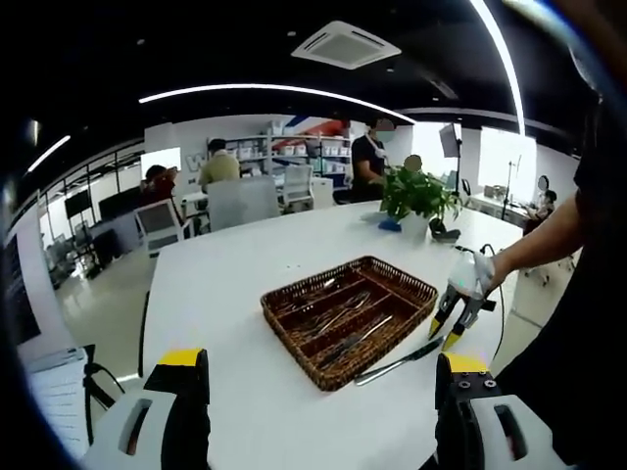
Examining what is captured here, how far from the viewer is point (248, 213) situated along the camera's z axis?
3.861 ft

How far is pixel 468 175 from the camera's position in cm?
387.8

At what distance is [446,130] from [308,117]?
4098 mm

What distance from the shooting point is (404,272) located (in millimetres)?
528

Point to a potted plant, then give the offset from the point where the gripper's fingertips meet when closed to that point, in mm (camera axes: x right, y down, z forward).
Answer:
(417, 196), offset (373, -283, 629)

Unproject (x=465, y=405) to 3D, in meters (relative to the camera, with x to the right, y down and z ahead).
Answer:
(0.054, 0.059, 0.050)

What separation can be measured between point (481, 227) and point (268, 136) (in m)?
4.63

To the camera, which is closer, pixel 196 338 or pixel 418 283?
pixel 196 338

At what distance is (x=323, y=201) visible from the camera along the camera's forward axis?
123.15 inches

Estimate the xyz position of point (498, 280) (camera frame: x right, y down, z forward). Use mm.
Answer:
(325, 50, 287)

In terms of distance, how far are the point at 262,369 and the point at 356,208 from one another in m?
1.21

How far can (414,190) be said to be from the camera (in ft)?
2.46

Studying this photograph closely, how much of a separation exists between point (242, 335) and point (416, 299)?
1.418 feet

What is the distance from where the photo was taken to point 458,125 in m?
3.62

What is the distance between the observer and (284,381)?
1.001 ft

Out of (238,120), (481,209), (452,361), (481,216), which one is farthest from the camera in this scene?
(238,120)

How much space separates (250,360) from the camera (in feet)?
1.11

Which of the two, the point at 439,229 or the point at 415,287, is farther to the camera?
the point at 439,229
